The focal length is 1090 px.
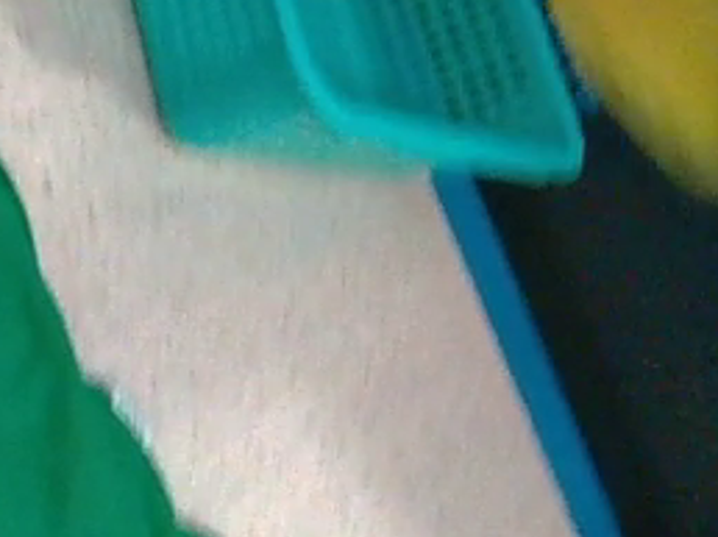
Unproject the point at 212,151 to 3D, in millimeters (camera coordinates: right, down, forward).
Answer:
(-72, -57, 524)

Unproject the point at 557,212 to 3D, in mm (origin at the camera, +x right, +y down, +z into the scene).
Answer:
(128, -38, 732)

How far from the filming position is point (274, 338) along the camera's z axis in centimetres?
51.5

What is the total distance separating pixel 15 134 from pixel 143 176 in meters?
0.070

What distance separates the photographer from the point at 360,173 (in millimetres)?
626

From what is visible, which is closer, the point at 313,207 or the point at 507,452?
the point at 313,207

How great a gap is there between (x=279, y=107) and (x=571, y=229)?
1.107ft

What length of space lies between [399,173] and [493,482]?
18.6 cm

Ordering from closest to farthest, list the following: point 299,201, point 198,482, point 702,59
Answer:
1. point 702,59
2. point 198,482
3. point 299,201

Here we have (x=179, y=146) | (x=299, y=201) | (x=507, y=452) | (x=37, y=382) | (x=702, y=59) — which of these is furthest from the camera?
(x=507, y=452)

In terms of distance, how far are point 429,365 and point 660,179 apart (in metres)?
0.198

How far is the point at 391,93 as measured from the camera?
2.169 feet

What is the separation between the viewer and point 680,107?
242 mm

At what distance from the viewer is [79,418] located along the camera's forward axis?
39.5cm

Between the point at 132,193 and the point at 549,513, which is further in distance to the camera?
the point at 549,513

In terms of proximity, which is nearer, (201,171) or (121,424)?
(121,424)

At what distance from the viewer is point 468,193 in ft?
2.415

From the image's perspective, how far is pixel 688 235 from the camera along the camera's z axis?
691mm

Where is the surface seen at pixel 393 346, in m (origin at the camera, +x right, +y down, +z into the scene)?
(0.017, 0.041, 0.596)

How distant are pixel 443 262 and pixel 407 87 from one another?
108 mm

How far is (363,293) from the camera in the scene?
1.931 ft

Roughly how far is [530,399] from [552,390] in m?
0.034

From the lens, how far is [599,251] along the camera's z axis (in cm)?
72.2
